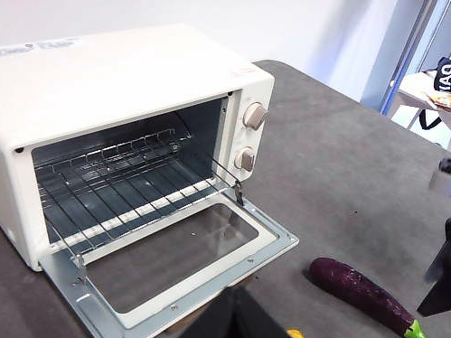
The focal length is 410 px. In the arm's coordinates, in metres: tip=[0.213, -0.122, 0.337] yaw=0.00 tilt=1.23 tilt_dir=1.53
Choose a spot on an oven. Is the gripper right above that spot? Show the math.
Oven: at (110, 118)
Spot straight below the gripper: below the image
Error right in the image ≈ -0.116 m
Error up in the image ≈ 0.318 m
Image right, in the arm's axes = (cos(yaw), sin(yaw)) = (cos(0.00), sin(0.00)) = (1.000, 0.000)
Image up, in the arm's axes = (-sin(yaw), cos(yaw)) = (0.000, 1.000)
Move = error right × image right + error up × image up = -0.116 × (1.000, 0.000) + 0.318 × (0.000, 1.000) = (-0.116, 0.318) m
Goal = tip + move = (0.213, -0.122) + (-0.116, 0.318) = (0.097, 0.196) m
Length of the move = √((-0.116)² + 0.318²) = 0.338 m
Lined up (within 0.02 m)? 0.338 ≥ 0.02, so no
